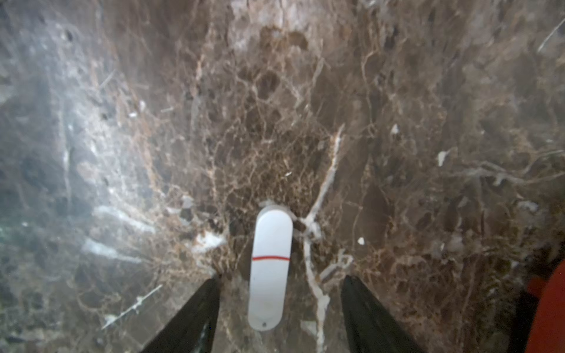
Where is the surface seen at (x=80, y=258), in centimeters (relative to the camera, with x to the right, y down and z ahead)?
(-8.7, 3.3, 8.5)

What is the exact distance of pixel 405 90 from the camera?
90mm

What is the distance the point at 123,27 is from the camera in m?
0.070

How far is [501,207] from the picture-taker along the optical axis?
114 millimetres

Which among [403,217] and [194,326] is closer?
[194,326]

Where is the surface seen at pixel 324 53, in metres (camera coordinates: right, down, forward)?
(0.017, -0.047, 0.081)

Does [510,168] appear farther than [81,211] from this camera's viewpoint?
Yes

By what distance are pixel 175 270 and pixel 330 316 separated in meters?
0.087

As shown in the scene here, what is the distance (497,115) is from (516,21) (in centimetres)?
3.9

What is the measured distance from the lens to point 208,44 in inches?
2.93

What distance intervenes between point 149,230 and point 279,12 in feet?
0.326

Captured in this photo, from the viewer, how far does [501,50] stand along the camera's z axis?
0.304 feet

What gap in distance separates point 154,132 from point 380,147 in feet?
0.326

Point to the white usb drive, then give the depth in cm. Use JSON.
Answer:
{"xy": [268, 268], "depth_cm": 9.0}

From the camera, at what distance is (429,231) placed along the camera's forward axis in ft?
0.361

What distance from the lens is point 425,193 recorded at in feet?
0.341

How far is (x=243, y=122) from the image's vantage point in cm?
8.3
